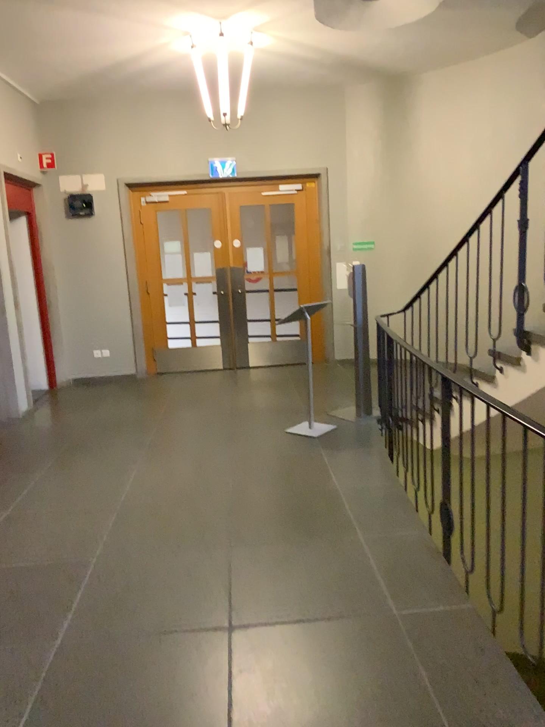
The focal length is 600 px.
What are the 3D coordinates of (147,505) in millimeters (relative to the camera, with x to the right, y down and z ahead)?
(-761, 922, 3709)

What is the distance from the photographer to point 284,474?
412cm

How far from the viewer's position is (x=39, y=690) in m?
2.15

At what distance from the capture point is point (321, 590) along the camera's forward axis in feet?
8.84

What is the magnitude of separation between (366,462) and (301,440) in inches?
28.2

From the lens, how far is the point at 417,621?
2424 millimetres

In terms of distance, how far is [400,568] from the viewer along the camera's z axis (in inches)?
112

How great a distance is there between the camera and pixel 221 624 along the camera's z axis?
8.16ft

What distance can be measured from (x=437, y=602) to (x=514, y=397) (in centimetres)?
145

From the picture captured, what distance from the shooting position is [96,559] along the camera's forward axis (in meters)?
3.09

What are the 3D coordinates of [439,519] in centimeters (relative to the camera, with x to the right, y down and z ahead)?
(83, 81, 297)

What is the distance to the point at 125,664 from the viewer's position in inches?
89.4

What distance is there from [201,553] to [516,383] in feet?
6.76

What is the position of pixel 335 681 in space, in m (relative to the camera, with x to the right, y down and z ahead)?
(0.22, 1.15, 2.12)

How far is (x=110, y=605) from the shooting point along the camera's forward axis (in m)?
2.68

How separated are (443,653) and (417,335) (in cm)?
294

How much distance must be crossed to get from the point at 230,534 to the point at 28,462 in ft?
6.90

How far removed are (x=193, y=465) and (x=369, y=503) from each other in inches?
54.5
